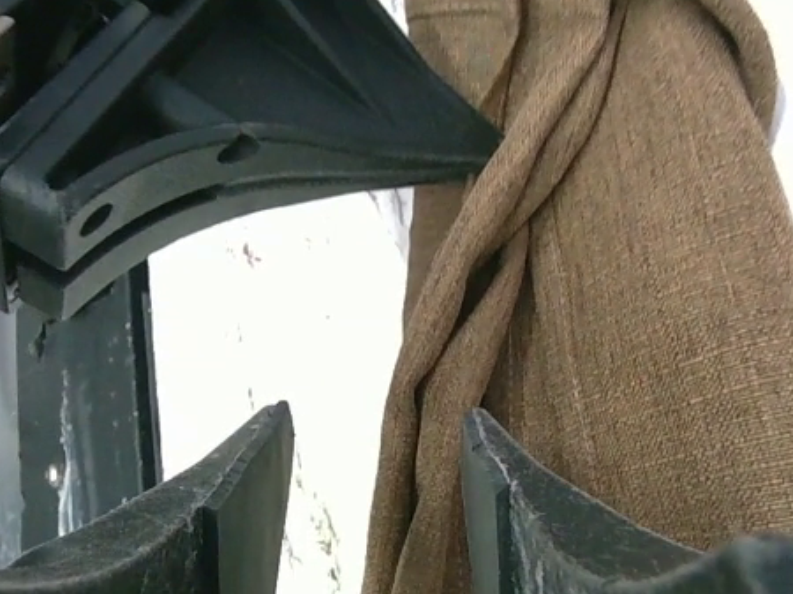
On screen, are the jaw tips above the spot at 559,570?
yes
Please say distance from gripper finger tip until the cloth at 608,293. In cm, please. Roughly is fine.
7 centimetres
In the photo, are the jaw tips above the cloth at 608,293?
no
